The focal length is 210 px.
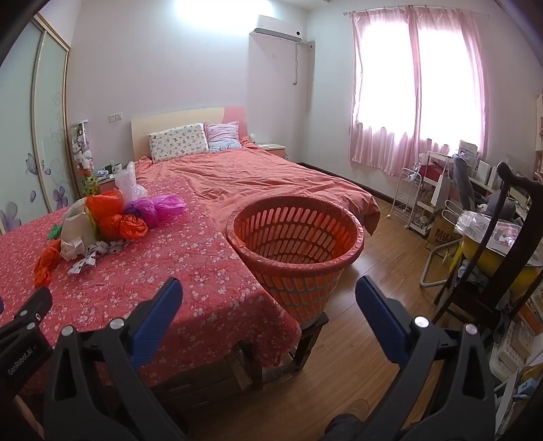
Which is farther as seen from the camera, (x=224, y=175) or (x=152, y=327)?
(x=224, y=175)

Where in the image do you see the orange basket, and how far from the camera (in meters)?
[295, 271], 0.301 meters

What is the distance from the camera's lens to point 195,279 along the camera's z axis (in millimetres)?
259

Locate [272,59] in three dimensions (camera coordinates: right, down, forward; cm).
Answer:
(2.1, -237.2, 238.1)

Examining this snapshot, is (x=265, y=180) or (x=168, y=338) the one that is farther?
(x=265, y=180)

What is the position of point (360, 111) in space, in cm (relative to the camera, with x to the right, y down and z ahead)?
(115.6, -142.1, 222.4)

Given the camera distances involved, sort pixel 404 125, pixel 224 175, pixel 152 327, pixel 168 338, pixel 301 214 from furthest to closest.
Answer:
pixel 404 125
pixel 224 175
pixel 301 214
pixel 168 338
pixel 152 327

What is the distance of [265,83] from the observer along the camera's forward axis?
252.8 centimetres

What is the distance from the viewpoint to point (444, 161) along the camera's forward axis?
1327 mm

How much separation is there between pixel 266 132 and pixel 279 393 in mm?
3034

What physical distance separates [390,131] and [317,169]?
4.586 feet

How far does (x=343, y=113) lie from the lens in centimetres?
250.2

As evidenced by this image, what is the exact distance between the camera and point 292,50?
7.996 feet

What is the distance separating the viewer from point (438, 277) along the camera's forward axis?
1.151 m

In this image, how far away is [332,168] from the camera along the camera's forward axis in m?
2.958

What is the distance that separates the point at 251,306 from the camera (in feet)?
0.801

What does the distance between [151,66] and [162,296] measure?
2.781m

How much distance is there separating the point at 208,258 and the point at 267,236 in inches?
10.72
